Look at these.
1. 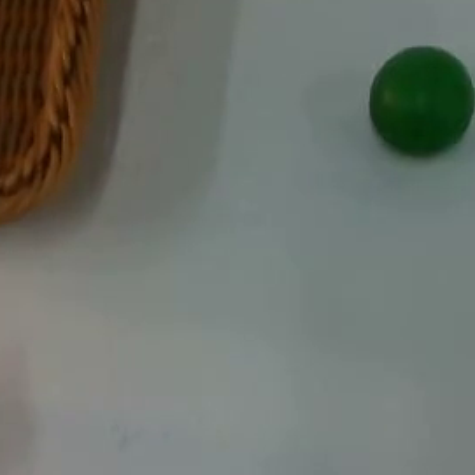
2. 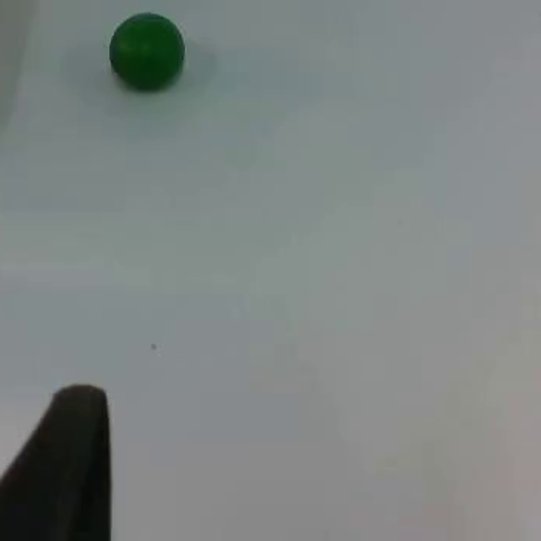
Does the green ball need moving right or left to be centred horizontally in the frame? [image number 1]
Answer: left
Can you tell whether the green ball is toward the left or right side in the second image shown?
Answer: left
